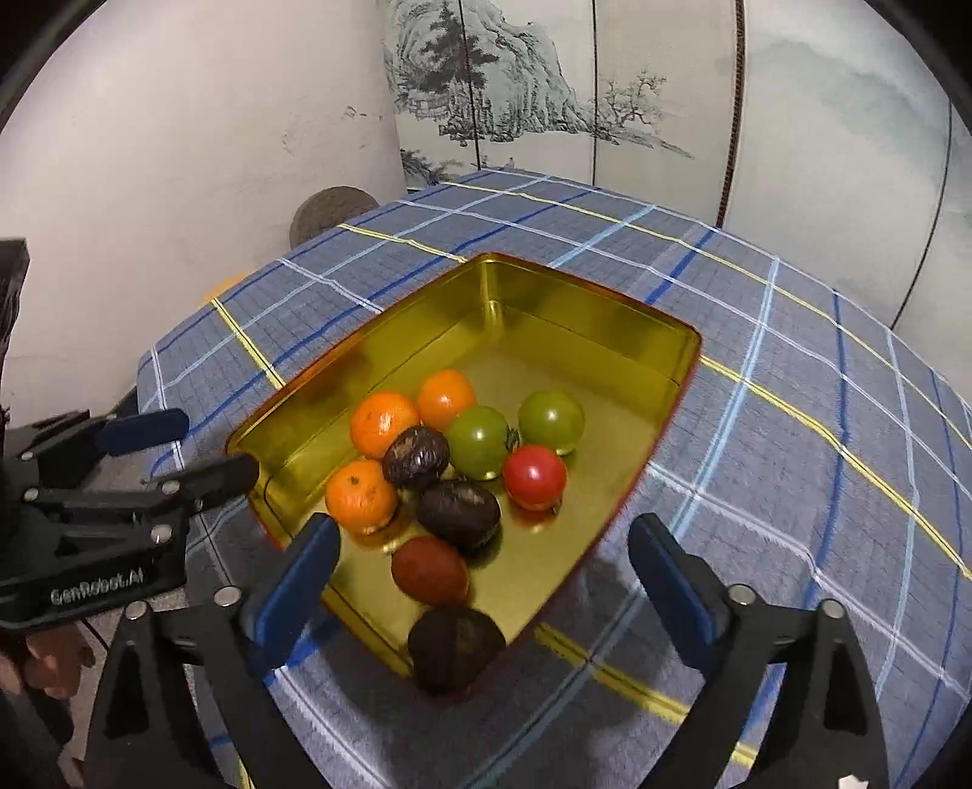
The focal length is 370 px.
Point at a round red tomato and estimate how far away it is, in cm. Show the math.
Location: (534, 477)
Edges: (503, 466), (564, 488)
Size in the image = sqrt((564 - 503)^2 + (488 - 466)^2) = 65 px
Real size: about 3.1 cm
Depth = focal length * real size / size in the image = 370 * 3.1 / 65 = 17.6 cm
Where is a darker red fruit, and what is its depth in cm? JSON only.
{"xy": [429, 571], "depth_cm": 14.4}
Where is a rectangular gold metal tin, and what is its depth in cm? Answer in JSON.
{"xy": [583, 316], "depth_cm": 25.4}
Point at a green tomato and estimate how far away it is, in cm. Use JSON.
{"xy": [479, 442], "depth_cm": 17.9}
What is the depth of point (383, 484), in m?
0.175
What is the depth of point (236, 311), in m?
0.358
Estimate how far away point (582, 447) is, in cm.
20.8
